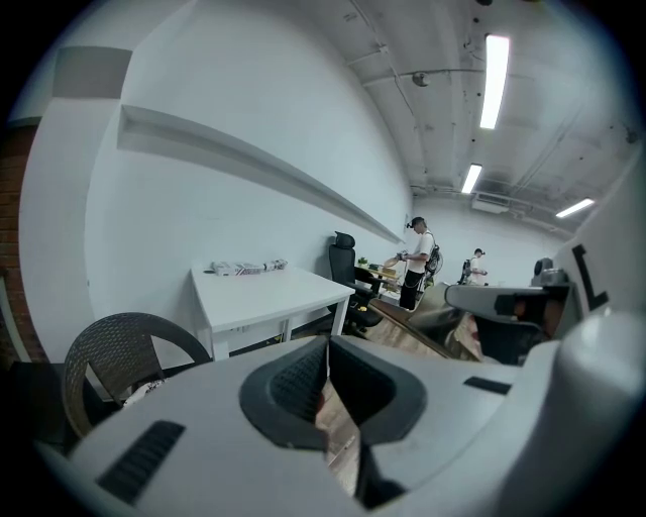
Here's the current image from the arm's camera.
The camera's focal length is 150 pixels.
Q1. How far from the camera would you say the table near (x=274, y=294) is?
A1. 2 feet.

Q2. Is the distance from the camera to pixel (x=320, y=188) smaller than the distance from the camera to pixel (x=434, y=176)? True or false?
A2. True.

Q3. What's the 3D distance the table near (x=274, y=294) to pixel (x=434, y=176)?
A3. 15 feet.

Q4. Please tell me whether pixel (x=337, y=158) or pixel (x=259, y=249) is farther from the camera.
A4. Pixel (x=337, y=158).

